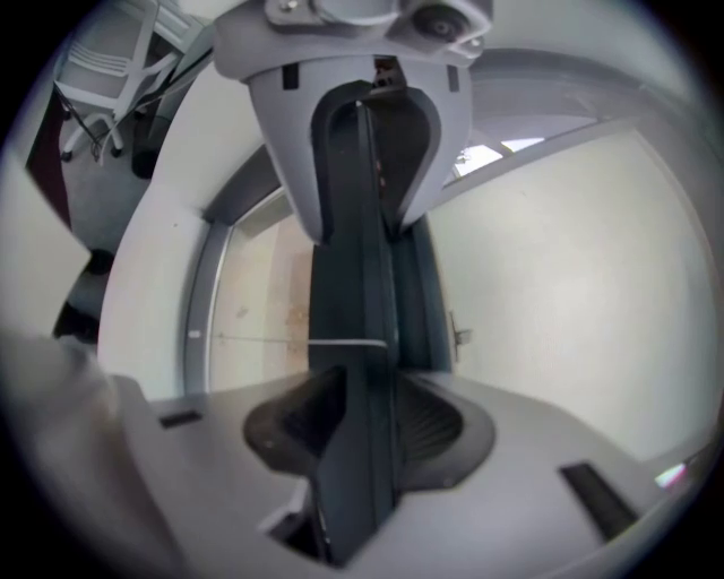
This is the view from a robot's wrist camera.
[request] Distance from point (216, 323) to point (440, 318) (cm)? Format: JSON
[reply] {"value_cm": 72.7}
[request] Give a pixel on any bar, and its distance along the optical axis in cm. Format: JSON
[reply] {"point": [356, 295], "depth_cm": 13.6}
